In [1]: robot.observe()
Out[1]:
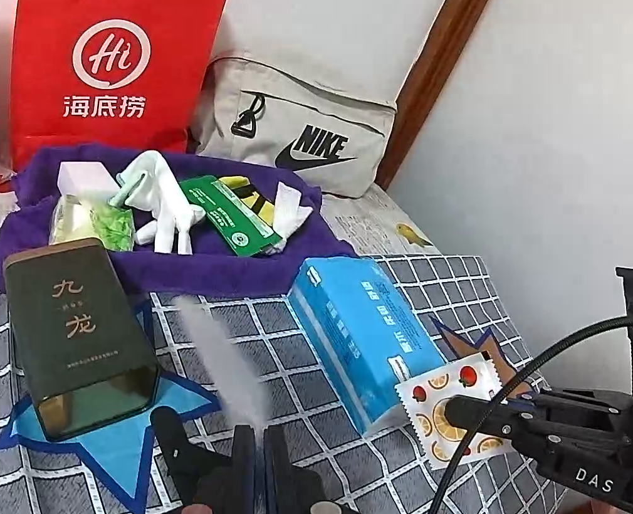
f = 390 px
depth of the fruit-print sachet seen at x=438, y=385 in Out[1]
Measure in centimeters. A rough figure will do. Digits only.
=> 21
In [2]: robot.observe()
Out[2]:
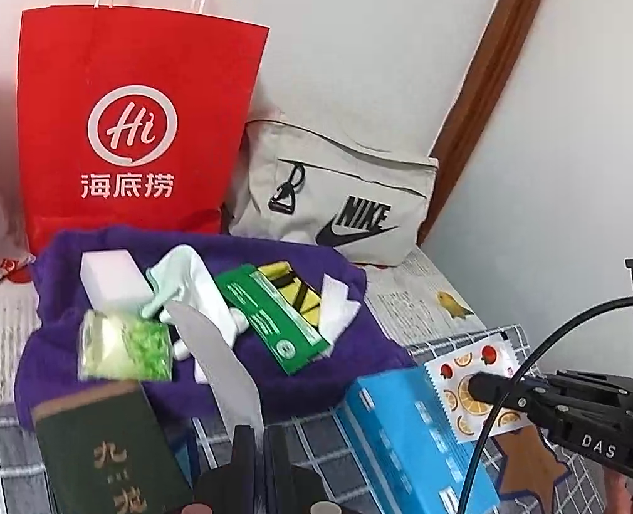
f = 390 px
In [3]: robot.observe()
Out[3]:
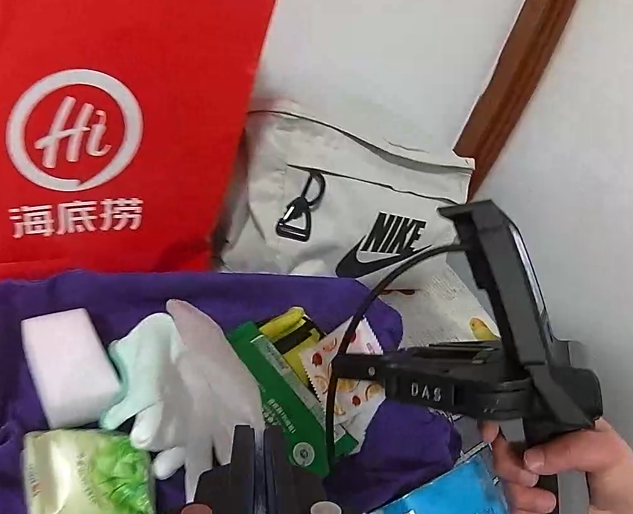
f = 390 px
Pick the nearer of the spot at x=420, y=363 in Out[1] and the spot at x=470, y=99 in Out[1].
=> spot at x=420, y=363 in Out[1]
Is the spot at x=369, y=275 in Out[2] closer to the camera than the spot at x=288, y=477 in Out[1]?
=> No
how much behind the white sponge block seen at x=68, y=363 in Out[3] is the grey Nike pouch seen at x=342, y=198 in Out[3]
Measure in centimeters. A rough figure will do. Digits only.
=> 16
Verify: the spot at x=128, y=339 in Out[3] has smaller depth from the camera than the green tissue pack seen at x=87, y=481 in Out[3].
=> No
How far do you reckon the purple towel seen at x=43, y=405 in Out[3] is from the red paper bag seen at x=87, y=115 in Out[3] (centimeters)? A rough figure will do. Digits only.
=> 18
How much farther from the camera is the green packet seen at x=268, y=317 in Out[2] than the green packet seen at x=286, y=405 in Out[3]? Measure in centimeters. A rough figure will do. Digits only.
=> 11
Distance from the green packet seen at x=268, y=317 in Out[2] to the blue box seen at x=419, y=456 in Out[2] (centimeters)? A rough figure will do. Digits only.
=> 19
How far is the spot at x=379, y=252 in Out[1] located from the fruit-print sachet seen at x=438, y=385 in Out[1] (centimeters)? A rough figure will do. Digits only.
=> 35
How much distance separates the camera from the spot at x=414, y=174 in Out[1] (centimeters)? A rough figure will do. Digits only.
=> 85
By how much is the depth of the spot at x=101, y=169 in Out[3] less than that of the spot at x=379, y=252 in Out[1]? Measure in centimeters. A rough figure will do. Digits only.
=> 33
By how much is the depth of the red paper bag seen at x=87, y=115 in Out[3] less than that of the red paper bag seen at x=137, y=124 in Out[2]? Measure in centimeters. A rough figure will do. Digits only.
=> 13
